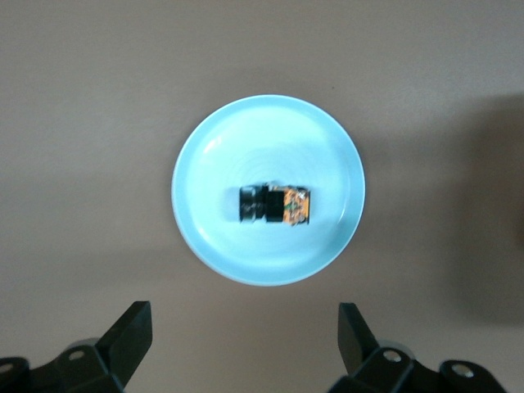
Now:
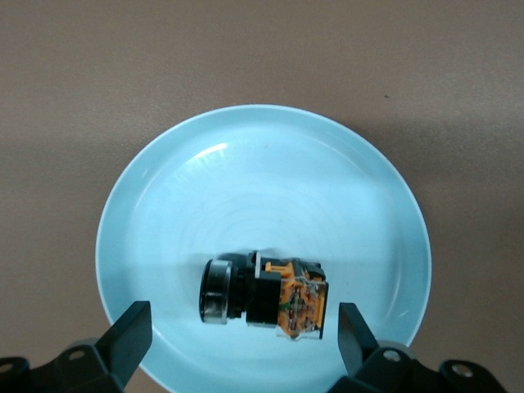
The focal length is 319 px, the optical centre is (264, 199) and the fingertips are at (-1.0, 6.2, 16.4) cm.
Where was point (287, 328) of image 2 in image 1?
[289, 220]
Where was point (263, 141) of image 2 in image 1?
[265, 116]
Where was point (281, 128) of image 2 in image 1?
[275, 108]
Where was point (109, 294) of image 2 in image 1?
[181, 214]
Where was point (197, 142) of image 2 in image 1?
[226, 120]
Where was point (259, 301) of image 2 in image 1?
[272, 204]
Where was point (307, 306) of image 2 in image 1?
[299, 205]
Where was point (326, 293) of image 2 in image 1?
[309, 197]
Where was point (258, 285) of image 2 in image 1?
[272, 195]
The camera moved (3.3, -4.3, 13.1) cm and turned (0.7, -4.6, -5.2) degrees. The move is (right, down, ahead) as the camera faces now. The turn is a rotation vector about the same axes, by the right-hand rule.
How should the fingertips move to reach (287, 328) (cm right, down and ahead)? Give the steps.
Match in image 1: (289, 220)
Lens distortion: small
Corrected for the turn = (289, 220) rotated by (-0.7, 4.6, 5.2) degrees = (313, 228)
Disparity in y = 228 - 328 = -100 px
Pixels from centre = 228 - 199 = 29 px
Depth = (focal length * move down - pixels from centre * move ahead) / disparity = (319 * (-4.3) - 29 * 13.1) / (-100) = (-1371.7 - 379.9) / (-100) = -1751.6 / (-100) = 17.5 cm
Right of the camera = (x - centre x) * depth / focal length = (287 - 264) * 17.5 / 319 = 1.3 cm
Down from the camera = (y - centre y) * depth / focal length = (328 - 199) * 17.5 / 319 = 7.1 cm
Offset = (right, down, depth) - fingertips = (1.3, 7.1, 17.5) - (-1.0, 6.2, 16.4) = (2.3, 0.9, 1.1) cm
Would the fingertips close on that exact spot? maybe
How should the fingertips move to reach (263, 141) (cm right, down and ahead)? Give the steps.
Match in image 1: (265, 116)
Lens distortion: small
Corrected for the turn = (265, 116) rotated by (-0.7, 4.6, 5.2) degrees = (298, 121)
Disparity in x = 298 - 263 = 35 px
Pixels from centre = 298 - 264 = 34 px
Depth = (focal length * move right - pixels from centre * move ahead) / disparity = (319 * 3.3 - 34 * 13.1) / 35 = (1052.7 - 445.4) / 35 = 607.3 / 35 = 17.4 cm
Right of the camera = (x - centre x) * depth / focal length = (263 - 264) * 17.4 / 319 = -0.1 cm
Down from the camera = (y - centre y) * depth / focal length = (141 - 199) * 17.4 / 319 = -3.2 cm
Offset = (right, down, depth) - fingertips = (-0.1, -3.2, 17.4) - (-1.0, 6.2, 16.4) = (0.9, -9.4, 1.0) cm
Would the fingertips close on that exact spot? no
